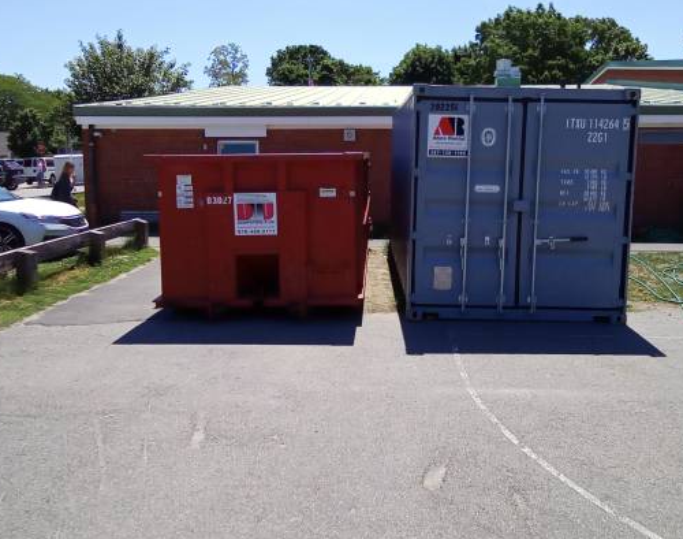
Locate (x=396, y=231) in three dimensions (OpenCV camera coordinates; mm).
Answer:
(944, -637, 12217)

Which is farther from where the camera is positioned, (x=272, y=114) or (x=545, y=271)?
(x=272, y=114)

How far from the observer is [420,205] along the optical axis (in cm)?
893

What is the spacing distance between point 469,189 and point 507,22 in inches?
1823

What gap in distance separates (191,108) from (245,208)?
10.7m

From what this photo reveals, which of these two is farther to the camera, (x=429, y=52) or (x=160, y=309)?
(x=429, y=52)

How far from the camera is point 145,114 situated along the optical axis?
19.3 meters

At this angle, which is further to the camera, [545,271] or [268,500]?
[545,271]

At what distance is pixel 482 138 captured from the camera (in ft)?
28.5

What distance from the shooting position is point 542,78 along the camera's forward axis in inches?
1924

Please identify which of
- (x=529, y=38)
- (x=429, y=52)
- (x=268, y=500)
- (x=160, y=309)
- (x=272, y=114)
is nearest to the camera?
(x=268, y=500)

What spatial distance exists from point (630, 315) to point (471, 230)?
2.66 meters

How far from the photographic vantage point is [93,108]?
19544 mm

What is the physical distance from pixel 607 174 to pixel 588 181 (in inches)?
9.6

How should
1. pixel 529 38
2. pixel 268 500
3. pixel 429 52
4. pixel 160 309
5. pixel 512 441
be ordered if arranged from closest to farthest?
pixel 268 500
pixel 512 441
pixel 160 309
pixel 529 38
pixel 429 52

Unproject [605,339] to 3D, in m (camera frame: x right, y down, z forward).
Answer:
(3.09, 0.82, 8.33)

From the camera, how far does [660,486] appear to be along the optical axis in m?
4.54

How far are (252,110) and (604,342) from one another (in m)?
13.0

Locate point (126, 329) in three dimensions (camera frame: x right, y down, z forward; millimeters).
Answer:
(-2547, 704, 8808)

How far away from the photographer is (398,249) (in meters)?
11.8

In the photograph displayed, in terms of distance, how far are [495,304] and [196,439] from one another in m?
4.85

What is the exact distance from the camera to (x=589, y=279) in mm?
9012

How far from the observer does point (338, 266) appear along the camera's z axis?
927cm
